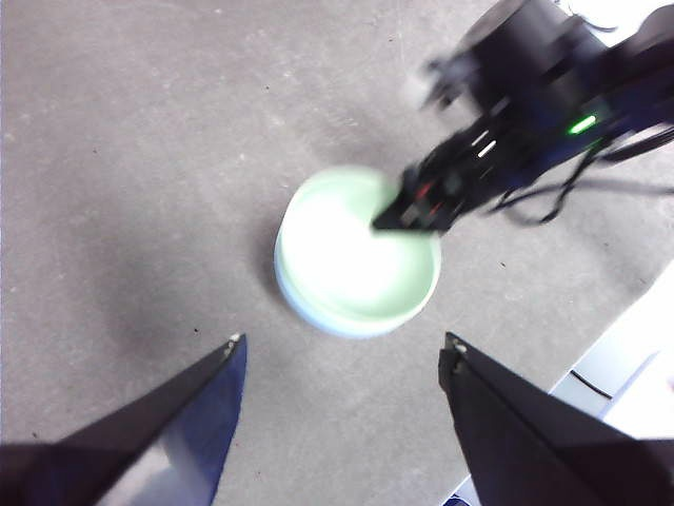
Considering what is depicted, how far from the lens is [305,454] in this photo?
0.418m

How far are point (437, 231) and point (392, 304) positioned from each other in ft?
0.231

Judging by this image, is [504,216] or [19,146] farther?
[504,216]

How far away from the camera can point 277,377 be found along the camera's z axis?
17.59 inches

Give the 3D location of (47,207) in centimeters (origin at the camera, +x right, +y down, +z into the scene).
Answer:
(-30.1, -4.7, 48.7)

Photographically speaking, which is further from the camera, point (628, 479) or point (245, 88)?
point (245, 88)

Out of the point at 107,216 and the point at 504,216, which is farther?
the point at 504,216

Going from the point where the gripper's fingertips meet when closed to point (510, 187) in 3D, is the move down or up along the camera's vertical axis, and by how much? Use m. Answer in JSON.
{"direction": "up", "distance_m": 0.078}

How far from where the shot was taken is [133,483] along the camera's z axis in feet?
0.244

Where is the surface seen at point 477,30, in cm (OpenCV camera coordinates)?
(8.7, -14.7, 31.7)

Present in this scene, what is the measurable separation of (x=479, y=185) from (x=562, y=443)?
293 mm

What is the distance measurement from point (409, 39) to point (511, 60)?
0.517 m

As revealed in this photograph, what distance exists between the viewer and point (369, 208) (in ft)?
1.371

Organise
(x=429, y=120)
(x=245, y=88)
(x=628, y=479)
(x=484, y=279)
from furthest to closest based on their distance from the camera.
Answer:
(x=429, y=120) > (x=245, y=88) > (x=484, y=279) > (x=628, y=479)

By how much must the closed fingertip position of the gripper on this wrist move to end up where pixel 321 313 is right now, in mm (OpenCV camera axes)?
(-19, 18, 252)

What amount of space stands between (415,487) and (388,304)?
16.9cm

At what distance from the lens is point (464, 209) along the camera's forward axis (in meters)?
0.368

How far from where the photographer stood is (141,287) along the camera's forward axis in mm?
464

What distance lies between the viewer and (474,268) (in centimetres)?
56.1

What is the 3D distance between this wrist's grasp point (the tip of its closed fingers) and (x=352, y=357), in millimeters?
357

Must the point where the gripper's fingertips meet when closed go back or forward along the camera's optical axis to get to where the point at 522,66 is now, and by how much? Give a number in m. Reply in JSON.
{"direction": "forward", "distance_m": 0.174}

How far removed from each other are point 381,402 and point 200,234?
253mm

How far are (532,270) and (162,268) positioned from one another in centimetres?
41.9

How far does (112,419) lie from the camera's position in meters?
0.086

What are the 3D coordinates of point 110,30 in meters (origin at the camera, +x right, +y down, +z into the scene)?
(-0.310, -0.296, 0.635)

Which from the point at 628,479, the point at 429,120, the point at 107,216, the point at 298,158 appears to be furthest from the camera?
the point at 429,120

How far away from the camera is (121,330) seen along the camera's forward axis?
439mm
